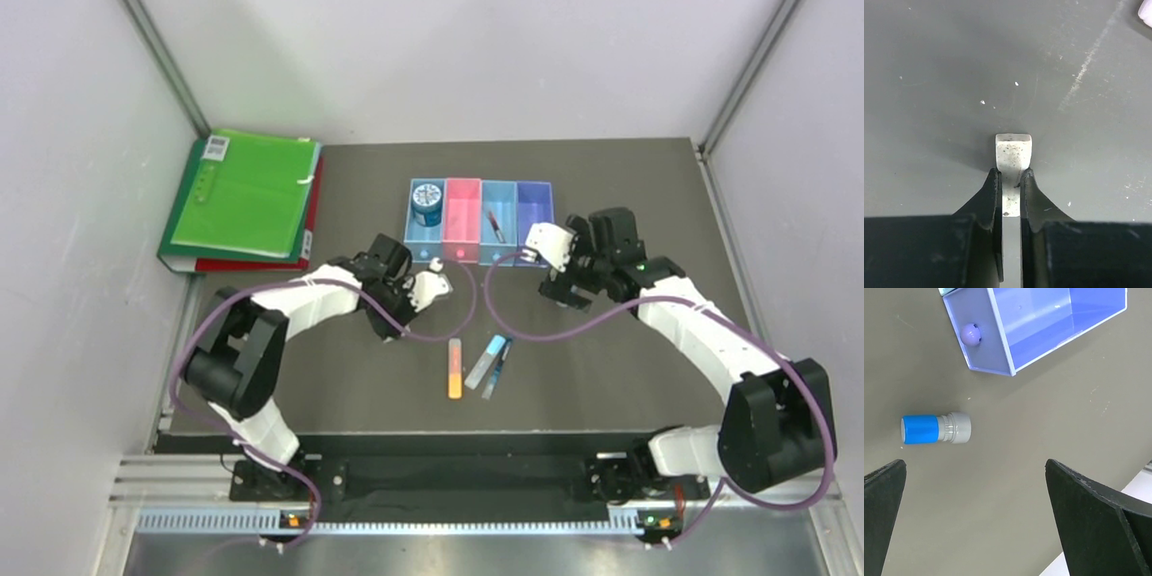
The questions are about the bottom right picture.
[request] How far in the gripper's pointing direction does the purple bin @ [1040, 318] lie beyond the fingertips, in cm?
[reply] Roughly 20.3 cm.
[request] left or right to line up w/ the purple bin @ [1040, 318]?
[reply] Right.
